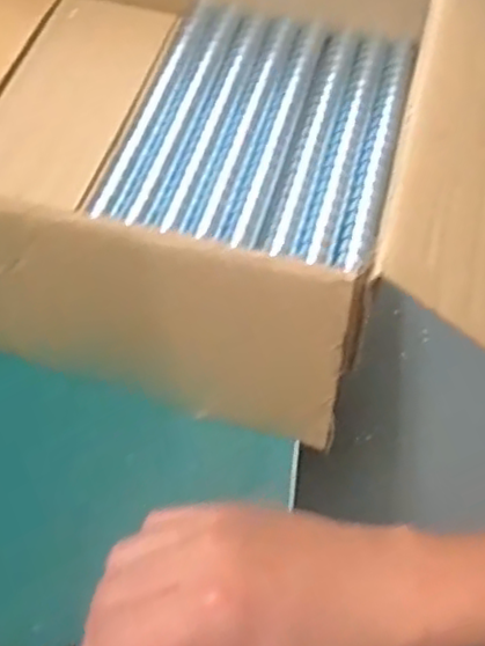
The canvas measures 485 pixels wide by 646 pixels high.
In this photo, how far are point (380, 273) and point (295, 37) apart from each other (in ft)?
0.89

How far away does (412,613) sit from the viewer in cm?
33.2

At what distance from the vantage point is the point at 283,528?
34.6cm

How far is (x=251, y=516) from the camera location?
13.63 inches

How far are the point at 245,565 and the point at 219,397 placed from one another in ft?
0.46

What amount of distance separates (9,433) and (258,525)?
19.9 centimetres

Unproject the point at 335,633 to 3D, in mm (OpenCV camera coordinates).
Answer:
(38, 119, 318)

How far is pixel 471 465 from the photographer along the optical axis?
3.837 feet

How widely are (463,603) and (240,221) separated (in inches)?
9.80

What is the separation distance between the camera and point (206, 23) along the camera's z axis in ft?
1.84

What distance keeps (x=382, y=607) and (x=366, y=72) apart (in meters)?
0.36

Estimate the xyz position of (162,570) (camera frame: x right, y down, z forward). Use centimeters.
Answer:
(-2.9, 9.4, 31.8)

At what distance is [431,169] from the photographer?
1.269 feet

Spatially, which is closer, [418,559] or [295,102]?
[418,559]

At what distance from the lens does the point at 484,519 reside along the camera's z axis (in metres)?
1.16

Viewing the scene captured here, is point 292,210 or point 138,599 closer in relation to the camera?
point 138,599

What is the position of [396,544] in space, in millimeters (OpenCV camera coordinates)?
(69, 95, 345)

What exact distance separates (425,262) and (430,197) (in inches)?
1.46

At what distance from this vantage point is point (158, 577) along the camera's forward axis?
0.32m

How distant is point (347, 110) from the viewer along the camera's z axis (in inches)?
20.14
